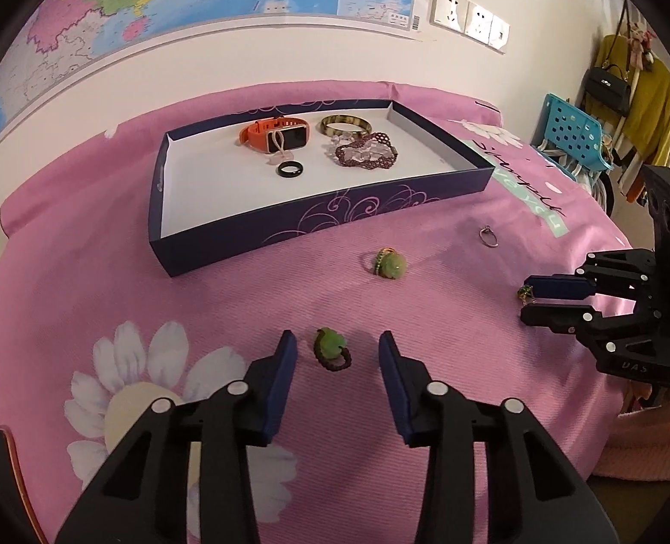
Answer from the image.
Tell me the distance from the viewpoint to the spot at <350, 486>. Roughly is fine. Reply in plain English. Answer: Somewhere near 9 cm.
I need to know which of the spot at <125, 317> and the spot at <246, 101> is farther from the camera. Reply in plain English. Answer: The spot at <246, 101> sits farther back.
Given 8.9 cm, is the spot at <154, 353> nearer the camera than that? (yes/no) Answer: No
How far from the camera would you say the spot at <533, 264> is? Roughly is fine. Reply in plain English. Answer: Estimated at 18 cm.
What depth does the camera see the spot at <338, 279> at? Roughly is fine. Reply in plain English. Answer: Around 15 cm.
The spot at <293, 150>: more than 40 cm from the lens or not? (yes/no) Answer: No
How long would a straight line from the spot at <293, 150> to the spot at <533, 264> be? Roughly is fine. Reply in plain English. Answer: It comes to 25 cm.
